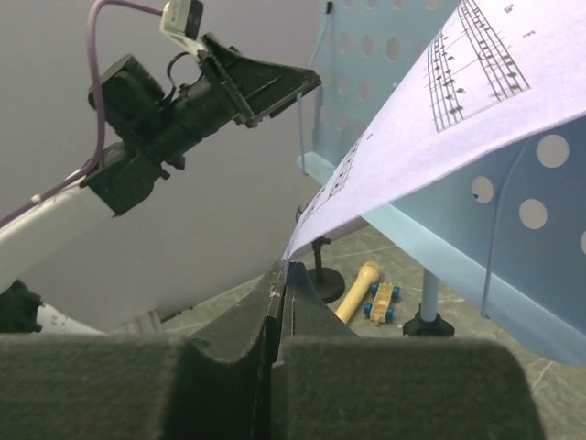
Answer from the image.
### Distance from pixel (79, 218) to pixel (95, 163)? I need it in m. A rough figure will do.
0.07

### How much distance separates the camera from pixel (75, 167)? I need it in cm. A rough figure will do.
74

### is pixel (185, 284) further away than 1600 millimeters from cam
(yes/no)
no

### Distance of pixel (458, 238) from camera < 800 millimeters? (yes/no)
yes

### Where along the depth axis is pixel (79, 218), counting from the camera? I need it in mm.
453

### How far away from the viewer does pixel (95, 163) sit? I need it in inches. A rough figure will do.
17

